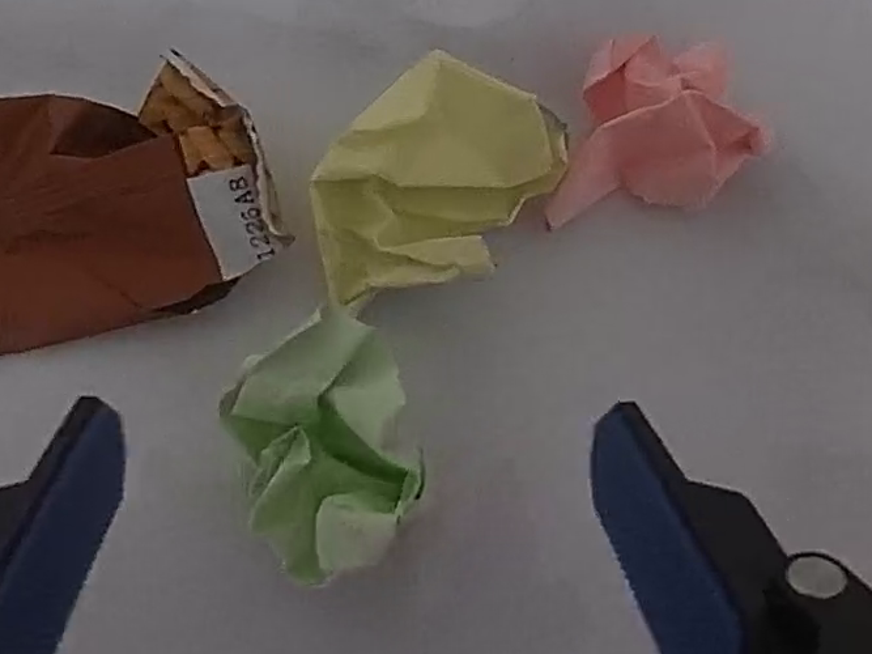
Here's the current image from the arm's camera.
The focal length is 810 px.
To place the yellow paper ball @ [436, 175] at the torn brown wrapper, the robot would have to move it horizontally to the left in the image.
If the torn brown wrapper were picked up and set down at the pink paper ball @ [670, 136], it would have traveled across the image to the right.
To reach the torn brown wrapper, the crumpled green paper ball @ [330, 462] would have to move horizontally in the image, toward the left.
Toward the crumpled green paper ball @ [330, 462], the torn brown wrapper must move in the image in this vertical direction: down.
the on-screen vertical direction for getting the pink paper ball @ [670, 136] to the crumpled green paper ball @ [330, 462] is down
